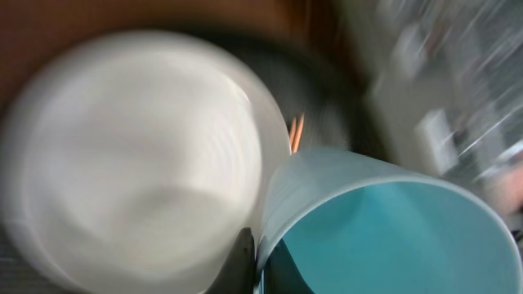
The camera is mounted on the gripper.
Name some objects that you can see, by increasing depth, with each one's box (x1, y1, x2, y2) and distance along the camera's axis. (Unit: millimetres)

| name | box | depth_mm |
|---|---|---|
| white bowl | [2, 32, 289, 293] | 196 |
| black tray | [0, 30, 357, 294] | 247 |

